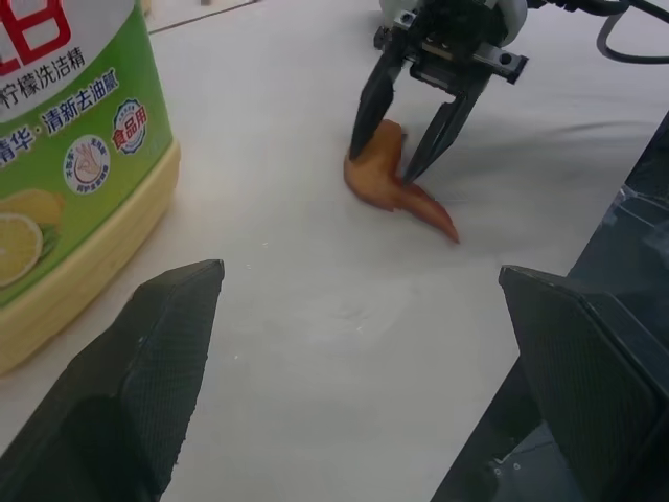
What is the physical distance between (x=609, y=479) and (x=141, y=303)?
0.262 ft

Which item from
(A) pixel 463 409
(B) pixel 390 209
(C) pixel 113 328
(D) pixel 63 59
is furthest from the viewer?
(B) pixel 390 209

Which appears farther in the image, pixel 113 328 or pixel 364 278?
pixel 364 278

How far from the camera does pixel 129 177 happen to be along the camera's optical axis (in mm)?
187

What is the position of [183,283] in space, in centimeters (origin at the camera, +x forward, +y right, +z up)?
(7.9, -2.9, -0.6)

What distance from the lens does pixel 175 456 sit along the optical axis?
72 millimetres

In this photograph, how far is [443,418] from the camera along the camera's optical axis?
0.182m

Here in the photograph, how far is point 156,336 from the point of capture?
64 millimetres

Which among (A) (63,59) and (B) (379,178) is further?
(B) (379,178)

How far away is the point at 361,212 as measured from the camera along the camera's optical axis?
0.827 ft

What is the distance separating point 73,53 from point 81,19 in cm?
1.1

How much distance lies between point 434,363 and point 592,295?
132 mm

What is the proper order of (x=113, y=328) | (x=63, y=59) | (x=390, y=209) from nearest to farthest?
(x=113, y=328) < (x=63, y=59) < (x=390, y=209)

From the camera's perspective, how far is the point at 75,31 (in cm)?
13.7

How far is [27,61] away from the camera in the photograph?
4.94 inches

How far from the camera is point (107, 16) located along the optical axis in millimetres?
146

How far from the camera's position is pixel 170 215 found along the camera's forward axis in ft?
0.808

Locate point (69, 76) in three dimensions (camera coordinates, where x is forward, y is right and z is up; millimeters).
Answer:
(141, -92, 61)

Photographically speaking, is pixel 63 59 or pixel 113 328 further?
pixel 63 59

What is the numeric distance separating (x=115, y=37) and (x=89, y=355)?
140 millimetres

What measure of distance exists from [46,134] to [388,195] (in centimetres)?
17.4

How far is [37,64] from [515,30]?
22.4 centimetres

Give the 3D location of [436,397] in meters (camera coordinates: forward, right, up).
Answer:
(0.188, 0.047, -0.066)
